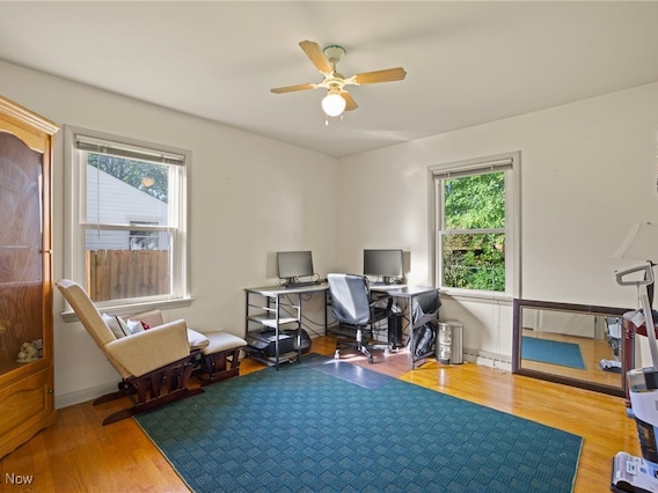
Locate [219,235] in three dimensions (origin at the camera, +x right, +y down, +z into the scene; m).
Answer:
(-1.17, -0.12, 3.68)

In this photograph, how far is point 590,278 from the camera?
2943mm

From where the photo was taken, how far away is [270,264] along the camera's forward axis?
13.7ft

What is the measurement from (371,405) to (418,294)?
1.26 metres

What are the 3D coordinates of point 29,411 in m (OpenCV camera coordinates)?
(-1.94, 1.07, 2.25)

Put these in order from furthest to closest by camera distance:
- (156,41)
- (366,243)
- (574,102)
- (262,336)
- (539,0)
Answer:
1. (366,243)
2. (262,336)
3. (574,102)
4. (156,41)
5. (539,0)

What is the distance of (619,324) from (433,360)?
169 cm

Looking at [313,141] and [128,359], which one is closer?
[128,359]

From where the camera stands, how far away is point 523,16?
6.25 feet

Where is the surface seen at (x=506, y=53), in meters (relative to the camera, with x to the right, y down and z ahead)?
(1.21, -1.32, 2.27)

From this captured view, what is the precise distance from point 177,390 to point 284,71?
2.64 m

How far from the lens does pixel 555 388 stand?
2.96 metres

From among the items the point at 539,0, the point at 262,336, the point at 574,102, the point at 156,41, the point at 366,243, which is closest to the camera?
the point at 539,0

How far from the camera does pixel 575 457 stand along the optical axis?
1953mm

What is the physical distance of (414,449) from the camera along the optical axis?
206 centimetres

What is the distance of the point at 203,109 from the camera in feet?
10.7

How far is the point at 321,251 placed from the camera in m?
4.83

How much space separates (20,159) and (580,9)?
3561 millimetres

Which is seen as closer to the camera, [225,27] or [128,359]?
[225,27]

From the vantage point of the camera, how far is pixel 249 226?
3.96 meters

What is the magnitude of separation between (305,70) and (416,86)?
917mm

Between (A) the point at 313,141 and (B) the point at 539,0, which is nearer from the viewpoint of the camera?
(B) the point at 539,0

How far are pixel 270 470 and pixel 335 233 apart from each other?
3.48 meters
